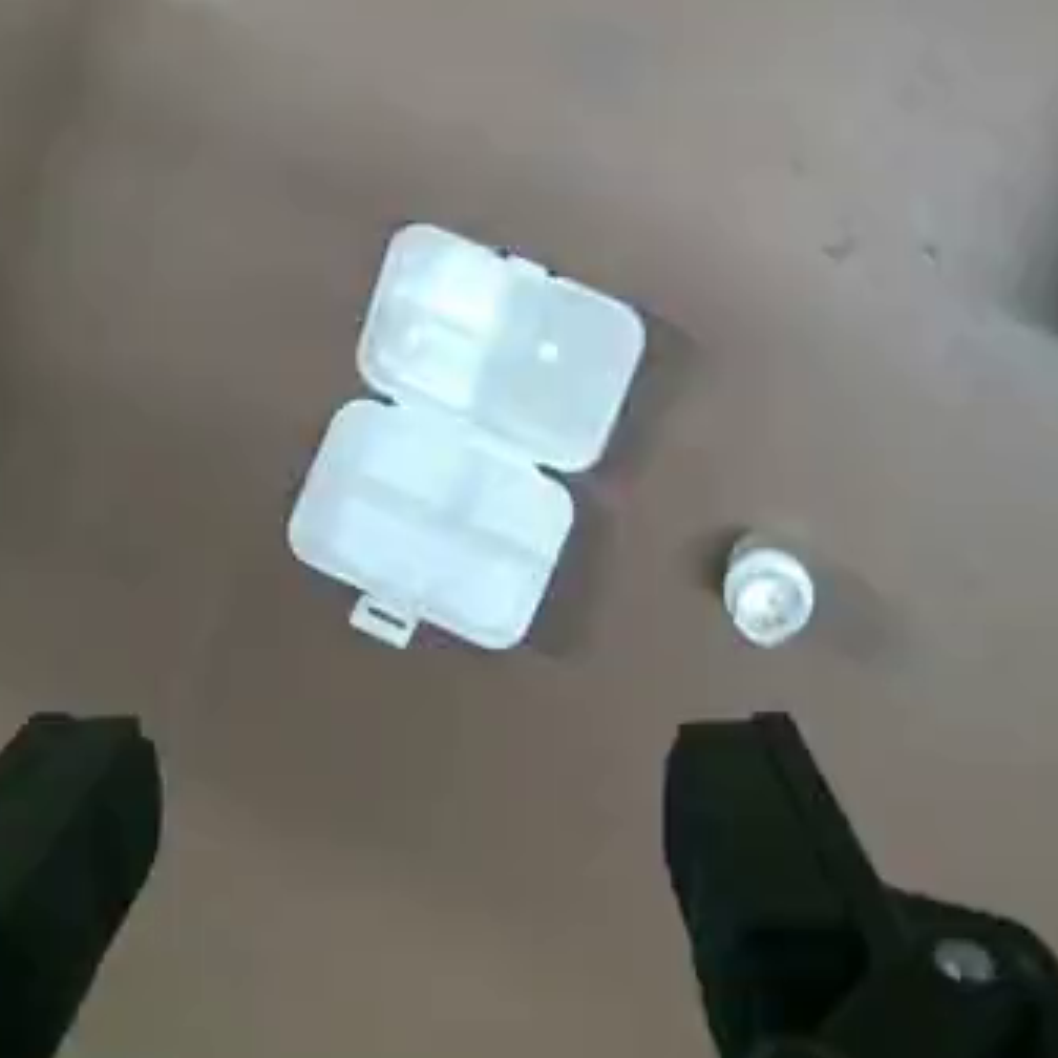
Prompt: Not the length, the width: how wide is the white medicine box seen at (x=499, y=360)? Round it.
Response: 10 centimetres

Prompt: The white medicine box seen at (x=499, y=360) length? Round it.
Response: 17 centimetres

